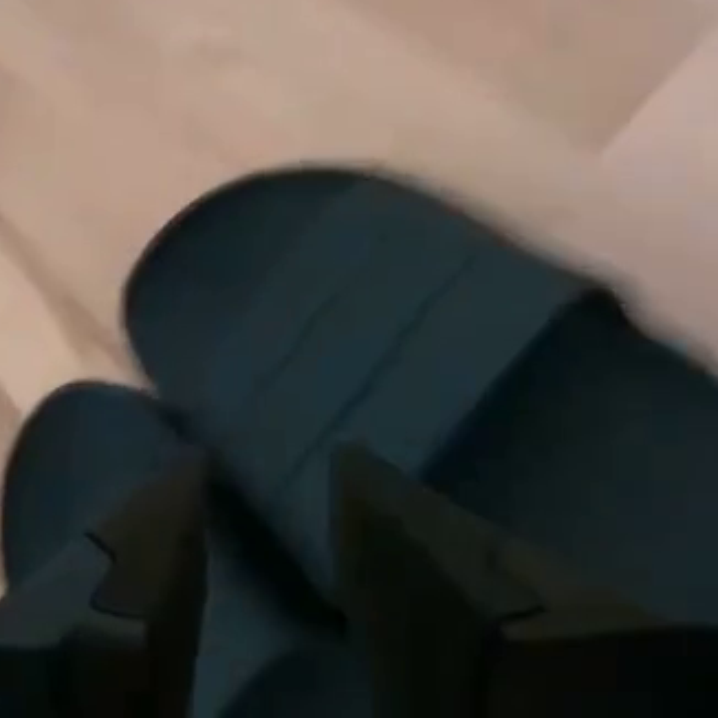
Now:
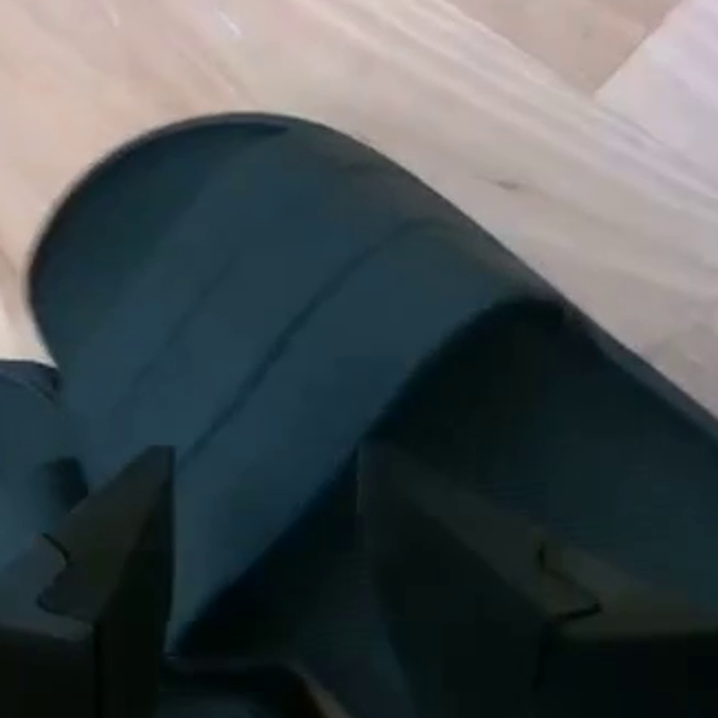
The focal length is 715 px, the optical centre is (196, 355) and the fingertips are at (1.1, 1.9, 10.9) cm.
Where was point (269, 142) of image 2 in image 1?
[362, 185]
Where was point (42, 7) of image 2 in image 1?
[104, 85]
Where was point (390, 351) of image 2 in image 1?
[486, 354]
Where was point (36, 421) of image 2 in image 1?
[134, 435]
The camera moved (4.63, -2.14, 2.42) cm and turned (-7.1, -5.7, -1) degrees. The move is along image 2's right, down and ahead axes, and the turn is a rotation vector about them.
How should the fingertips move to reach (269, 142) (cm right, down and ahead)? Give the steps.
In image 1: (362, 185)
Lens distortion: small
Without the rotation = (362, 185) rotated by (7.1, 5.7, 1) degrees = (451, 85)
Disparity in x = 451 - 269 = 182 px
Pixels from centre = 451 - 196 = 255 px
Depth = (focal length * move right - pixels from centre * move ahead) / disparity = (715 * 4.63 - 255 * 2.42) / 182 = (3310.45 - 617.1) / 182 = 2693.35 / 182 = 14.8 cm
Right of the camera = (x - centre x) * depth / focal length = (269 - 196) * 14.8 / 715 = 1.5 cm
Down from the camera = (y - centre y) * depth / focal length = (142 - 355) * 14.8 / 715 = -4.4 cm
From the fingertips = (right, down, depth) - fingertips = (1.5, -4.4, 14.8) - (1.1, 1.9, 10.9) = (0.4, -6.3, 3.9) cm
Would closing now pinch that exact spot? no
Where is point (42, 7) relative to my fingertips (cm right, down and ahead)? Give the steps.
In image 1: (104, 85)
Lens distortion: small
Without the rotation = (104, 85) rotated by (7.1, 5.7, 1) degrees = (178, -20)
Disparity in x = 178 - 42 = 136 px
Pixels from centre = 178 - 196 = -18 px
Depth = (focal length * move right - pixels from centre * move ahead) / disparity = (715 * 4.63 - (-18) * 2.42) / 136 = (3310.45 - (-43.56)) / 136 = 3354.01 / 136 = 24.7 cm
Right of the camera = (x - centre x) * depth / focal length = (42 - 196) * 24.7 / 715 = -5.3 cm
Down from the camera = (y - centre y) * depth / focal length = (7 - 355) * 24.7 / 715 = -12.0 cm
From the fingertips = (right, down, depth) - fingertips = (-5.3, -12.0, 24.7) - (1.1, 1.9, 10.9) = (-6.4, -13.9, 13.8) cm
Would closing now pinch that exact spot? no
